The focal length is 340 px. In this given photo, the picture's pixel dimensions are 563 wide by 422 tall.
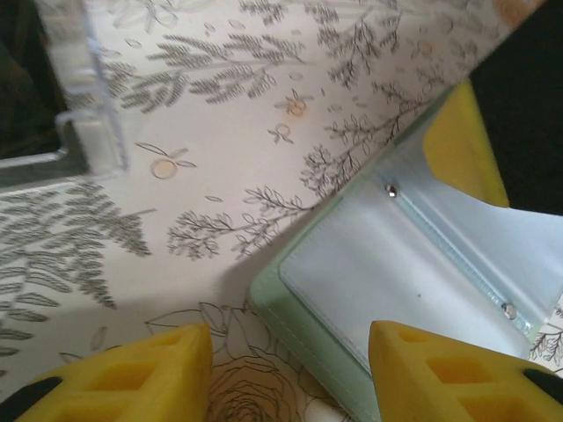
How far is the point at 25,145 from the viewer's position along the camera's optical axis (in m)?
0.10

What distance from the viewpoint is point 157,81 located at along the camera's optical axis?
0.14 m

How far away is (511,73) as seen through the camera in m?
0.08

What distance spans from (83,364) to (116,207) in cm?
6.2

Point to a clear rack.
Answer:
(88, 114)

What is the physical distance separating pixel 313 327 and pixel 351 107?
0.10m

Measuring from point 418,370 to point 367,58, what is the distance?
0.16 meters

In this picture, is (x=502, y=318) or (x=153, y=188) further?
(x=502, y=318)

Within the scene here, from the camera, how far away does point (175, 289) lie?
11.5cm

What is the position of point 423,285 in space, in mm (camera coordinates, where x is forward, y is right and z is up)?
(142, 58, -31)

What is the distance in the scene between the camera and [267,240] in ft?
0.42

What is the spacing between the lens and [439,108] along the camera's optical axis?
17.8cm

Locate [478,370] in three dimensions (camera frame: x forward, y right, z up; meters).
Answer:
(0.068, 0.039, -0.032)

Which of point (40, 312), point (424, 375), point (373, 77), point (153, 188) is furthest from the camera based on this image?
point (373, 77)

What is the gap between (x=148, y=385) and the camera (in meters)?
0.06

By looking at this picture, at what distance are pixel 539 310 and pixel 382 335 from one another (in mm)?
119

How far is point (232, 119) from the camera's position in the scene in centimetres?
14.2

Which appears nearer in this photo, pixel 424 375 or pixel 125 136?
pixel 424 375
